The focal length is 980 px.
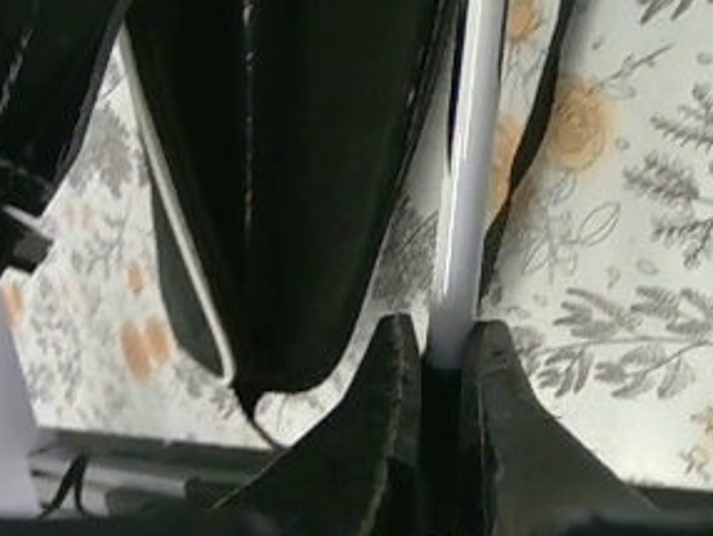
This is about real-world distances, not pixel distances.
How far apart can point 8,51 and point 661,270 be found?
0.605 ft

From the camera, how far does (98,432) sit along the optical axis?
72.1 cm

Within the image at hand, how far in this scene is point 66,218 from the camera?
665 mm

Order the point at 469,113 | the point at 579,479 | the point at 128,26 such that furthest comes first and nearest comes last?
the point at 128,26 → the point at 469,113 → the point at 579,479

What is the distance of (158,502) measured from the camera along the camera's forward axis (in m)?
0.633

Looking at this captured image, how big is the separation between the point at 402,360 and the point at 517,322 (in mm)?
213

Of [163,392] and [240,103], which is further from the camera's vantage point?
[163,392]

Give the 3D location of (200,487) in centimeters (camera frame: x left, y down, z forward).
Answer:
(8.8, 12.6, 58.1)

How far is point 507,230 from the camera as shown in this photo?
323mm

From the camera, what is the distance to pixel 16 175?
9.86 inches

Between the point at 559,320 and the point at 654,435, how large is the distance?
0.154 feet

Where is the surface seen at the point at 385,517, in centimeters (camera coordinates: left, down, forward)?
(-0.3, 2.1, 8.3)

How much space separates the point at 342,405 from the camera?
4.21 inches

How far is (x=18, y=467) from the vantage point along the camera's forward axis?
89.2 centimetres

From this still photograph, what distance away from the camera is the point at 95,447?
0.737 metres

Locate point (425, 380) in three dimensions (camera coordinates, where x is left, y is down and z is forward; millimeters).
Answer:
(-9, 15, 130)

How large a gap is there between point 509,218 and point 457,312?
0.190m

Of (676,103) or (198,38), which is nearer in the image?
(676,103)

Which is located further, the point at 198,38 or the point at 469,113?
the point at 198,38

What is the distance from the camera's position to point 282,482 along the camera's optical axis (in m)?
0.086

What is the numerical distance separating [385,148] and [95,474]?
48.1 centimetres

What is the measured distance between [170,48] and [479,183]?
0.595ft

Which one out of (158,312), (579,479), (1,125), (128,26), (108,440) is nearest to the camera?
(579,479)
